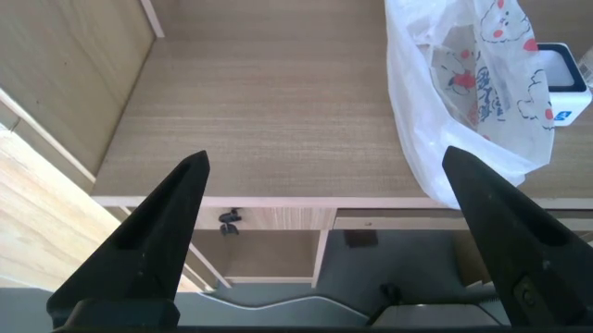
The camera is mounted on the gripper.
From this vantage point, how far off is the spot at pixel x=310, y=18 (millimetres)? 599
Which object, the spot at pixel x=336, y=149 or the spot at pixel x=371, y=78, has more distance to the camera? spot at pixel x=371, y=78
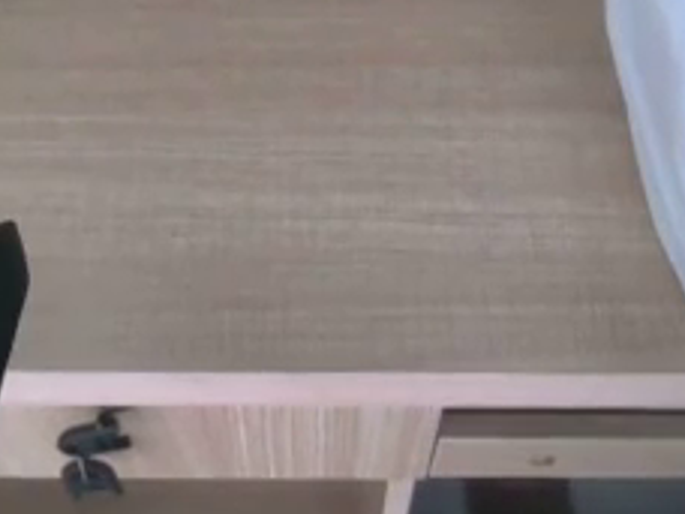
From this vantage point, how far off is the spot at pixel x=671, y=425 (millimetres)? 475
